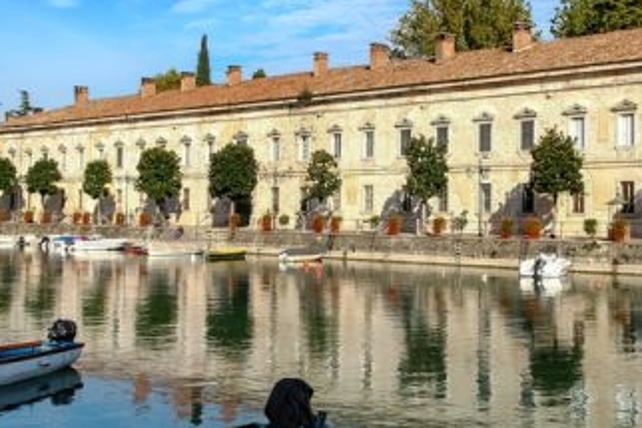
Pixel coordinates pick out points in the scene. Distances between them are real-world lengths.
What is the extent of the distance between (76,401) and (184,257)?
138 feet

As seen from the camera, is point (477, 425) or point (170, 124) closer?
point (477, 425)

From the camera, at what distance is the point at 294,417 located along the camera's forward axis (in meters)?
13.2

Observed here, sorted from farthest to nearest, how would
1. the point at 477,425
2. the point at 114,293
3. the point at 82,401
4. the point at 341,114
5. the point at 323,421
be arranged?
1. the point at 341,114
2. the point at 114,293
3. the point at 82,401
4. the point at 477,425
5. the point at 323,421

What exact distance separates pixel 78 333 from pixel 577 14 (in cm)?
5082

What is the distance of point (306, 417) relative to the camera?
526 inches

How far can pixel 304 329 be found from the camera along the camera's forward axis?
2887cm

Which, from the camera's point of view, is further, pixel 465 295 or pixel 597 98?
pixel 597 98

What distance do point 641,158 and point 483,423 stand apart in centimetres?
3561

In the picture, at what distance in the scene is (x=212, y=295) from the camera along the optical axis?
39.0 m

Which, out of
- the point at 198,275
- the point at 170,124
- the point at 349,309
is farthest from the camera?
the point at 170,124

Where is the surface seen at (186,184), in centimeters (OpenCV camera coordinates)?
(-916, -198, 7447)

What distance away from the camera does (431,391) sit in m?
19.7

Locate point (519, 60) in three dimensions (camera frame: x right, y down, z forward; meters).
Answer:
(10.37, -7.98, 56.15)

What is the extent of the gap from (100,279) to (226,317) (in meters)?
16.3

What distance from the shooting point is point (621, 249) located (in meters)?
45.5

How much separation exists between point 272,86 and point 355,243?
1833 cm

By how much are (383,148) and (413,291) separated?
2302cm

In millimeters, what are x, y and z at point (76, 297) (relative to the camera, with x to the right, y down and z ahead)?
(-8664, 3011, 38595)

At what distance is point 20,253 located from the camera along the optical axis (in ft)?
222

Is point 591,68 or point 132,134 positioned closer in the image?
point 591,68

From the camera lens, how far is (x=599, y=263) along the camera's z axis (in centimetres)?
4595

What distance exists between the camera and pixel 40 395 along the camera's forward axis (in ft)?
66.5
